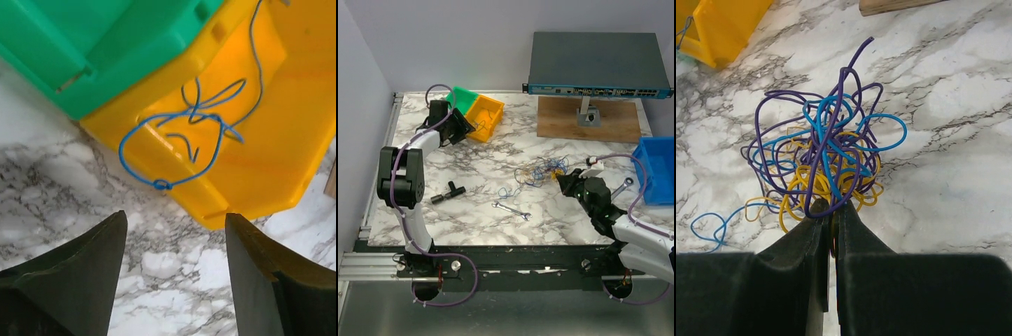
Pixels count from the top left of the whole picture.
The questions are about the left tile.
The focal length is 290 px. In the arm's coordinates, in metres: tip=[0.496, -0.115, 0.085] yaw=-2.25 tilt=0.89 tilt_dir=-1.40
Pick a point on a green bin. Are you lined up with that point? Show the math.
Green bin: pixel (99, 38)
Going straight down, the gripper lands at: (122, 193)
Offset right in the image ≈ -0.011 m
Offset up in the image ≈ 0.093 m
Image right, in the arm's axes = (cos(yaw), sin(yaw)) = (cos(-2.25), sin(-2.25)) = (-0.628, -0.778)
Image up, in the arm's axes = (-sin(yaw), cos(yaw)) = (0.778, -0.628)
Move = offset right × image right + offset up × image up = -0.011 × (-0.628, -0.778) + 0.093 × (0.778, -0.628) = (0.079, -0.050) m
Goal = tip + move = (0.496, -0.115) + (0.079, -0.050) = (0.575, -0.165) m
Distance to move = √(0.079² + (-0.050)²) = 0.093 m
Lined up (within 0.02 m)? 0.093 ≥ 0.02, so no
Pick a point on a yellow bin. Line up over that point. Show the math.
Yellow bin: pixel (308, 112)
Going straight down, the gripper lands at: (122, 193)
Offset right in the image ≈ 0.117 m
Offset up in the image ≈ 0.051 m
Image right, in the arm's axes = (cos(yaw), sin(yaw)) = (cos(-2.25), sin(-2.25)) = (-0.628, -0.778)
Image up, in the arm's axes = (-sin(yaw), cos(yaw)) = (0.778, -0.628)
Move = offset right × image right + offset up × image up = 0.117 × (-0.628, -0.778) + 0.051 × (0.778, -0.628) = (-0.034, -0.123) m
Goal = tip + move = (0.496, -0.115) + (-0.034, -0.123) = (0.462, -0.238) m
Distance to move = √((-0.034)² + (-0.123)²) = 0.128 m
Lined up before moving (within 0.02 m)? 0.128 ≥ 0.02, so no
